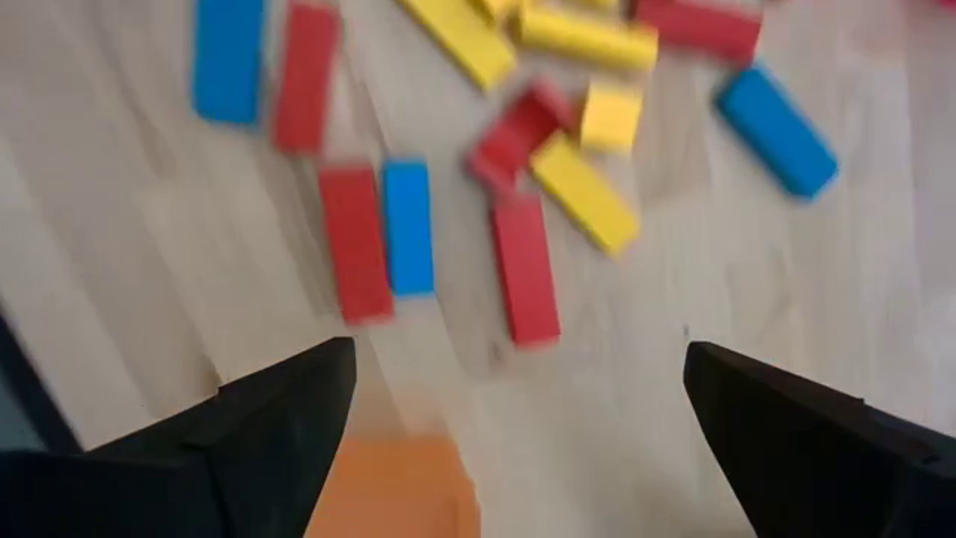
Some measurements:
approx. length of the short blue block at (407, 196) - 7.6 cm
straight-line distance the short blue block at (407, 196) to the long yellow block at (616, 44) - 13.9 cm
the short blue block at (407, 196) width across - 2.5 cm
